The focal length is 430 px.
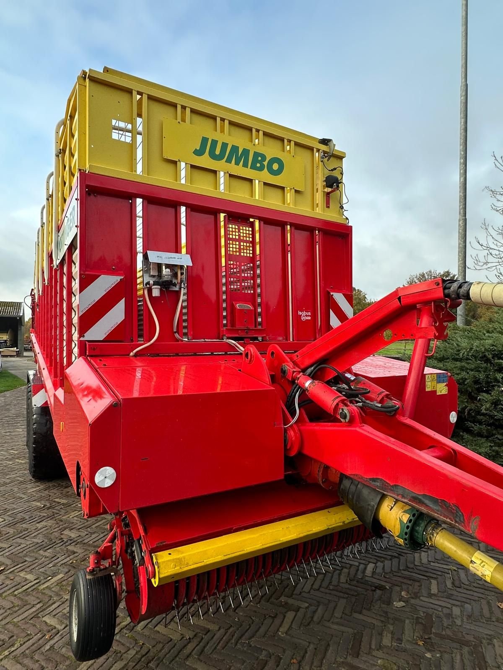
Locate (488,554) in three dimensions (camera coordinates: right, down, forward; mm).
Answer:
(1905, 1764, 3477)

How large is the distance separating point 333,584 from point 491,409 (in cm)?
285

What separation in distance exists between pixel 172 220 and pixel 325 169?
1650mm

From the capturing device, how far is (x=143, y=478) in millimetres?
1843

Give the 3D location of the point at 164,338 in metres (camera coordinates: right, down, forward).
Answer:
(-0.61, 0.02, 3.01)

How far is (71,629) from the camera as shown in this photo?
6.98 ft

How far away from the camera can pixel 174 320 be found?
3.04 m

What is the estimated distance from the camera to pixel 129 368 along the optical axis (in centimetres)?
242

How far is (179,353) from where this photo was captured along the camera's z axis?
2955 millimetres

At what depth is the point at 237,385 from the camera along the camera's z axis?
2.20m

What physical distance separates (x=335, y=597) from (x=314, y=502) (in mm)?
896

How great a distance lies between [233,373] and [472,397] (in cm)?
378

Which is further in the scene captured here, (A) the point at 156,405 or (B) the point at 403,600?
(B) the point at 403,600

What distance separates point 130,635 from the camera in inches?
96.3

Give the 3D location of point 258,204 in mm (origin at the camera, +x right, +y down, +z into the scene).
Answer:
(59, -1057, 3496)

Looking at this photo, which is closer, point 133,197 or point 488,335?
point 133,197

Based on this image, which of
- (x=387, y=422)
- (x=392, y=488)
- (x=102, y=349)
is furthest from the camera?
(x=102, y=349)

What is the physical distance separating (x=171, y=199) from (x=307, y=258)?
4.26ft

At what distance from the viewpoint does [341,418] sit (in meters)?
2.02

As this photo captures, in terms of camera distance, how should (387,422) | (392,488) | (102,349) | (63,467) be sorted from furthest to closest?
(63,467) → (102,349) → (387,422) → (392,488)

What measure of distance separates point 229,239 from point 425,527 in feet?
7.84

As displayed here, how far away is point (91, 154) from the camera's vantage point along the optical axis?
114 inches
